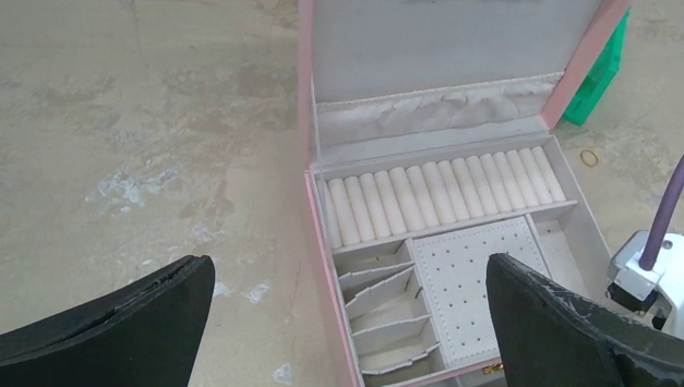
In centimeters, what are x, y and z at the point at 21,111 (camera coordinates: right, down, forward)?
(-29.2, -7.5, 44.3)

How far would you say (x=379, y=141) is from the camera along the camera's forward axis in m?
0.38

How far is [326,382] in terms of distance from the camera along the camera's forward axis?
0.38m

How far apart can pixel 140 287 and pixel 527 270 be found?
9.6cm

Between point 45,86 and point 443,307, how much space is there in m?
0.42

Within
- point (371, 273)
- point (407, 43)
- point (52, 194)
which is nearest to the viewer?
point (407, 43)

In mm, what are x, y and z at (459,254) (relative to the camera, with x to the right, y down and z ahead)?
(92, 47, 359)

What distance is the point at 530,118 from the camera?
1.348 feet

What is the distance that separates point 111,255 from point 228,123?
0.16 m

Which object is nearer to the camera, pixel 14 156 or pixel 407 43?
pixel 407 43

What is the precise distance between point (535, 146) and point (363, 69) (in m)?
0.19

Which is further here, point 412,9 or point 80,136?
point 80,136

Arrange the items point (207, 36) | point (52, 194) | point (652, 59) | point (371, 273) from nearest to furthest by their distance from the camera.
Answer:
point (371, 273), point (52, 194), point (207, 36), point (652, 59)

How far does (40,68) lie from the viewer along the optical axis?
46.4 centimetres

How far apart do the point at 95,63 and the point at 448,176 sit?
0.36 metres

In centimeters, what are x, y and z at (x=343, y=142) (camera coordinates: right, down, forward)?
(0.1, -4.0, 36.2)

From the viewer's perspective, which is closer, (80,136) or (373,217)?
(373,217)

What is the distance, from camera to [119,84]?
1.535ft

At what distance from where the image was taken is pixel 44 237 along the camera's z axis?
40.0 centimetres

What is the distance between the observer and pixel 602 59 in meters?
0.48

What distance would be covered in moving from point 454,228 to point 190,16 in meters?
0.36

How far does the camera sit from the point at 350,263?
35.5cm

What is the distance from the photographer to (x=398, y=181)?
38.5 centimetres
